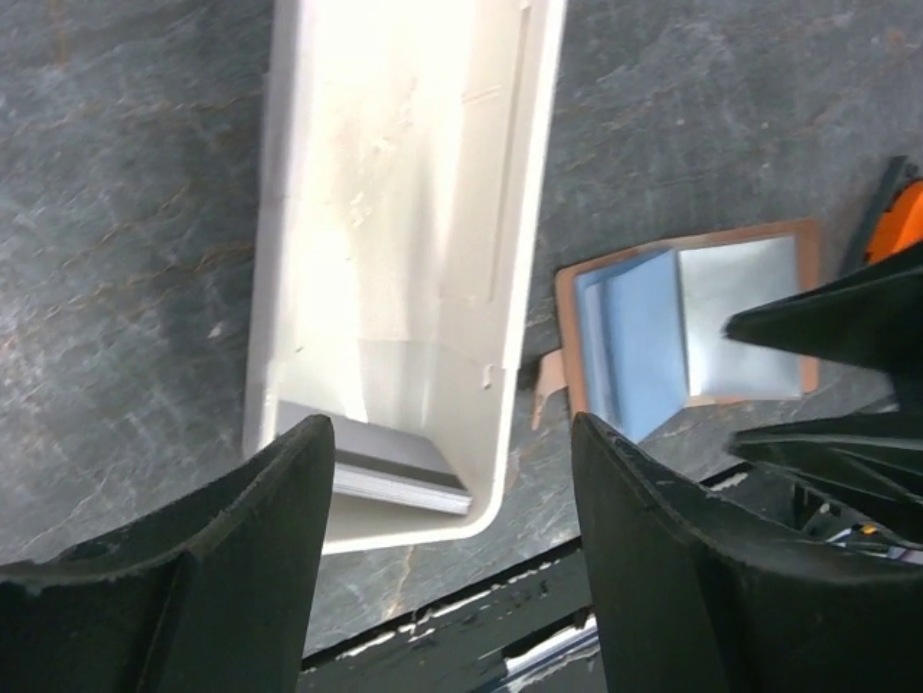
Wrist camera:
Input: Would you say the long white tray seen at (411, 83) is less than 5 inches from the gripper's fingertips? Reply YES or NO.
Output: NO.
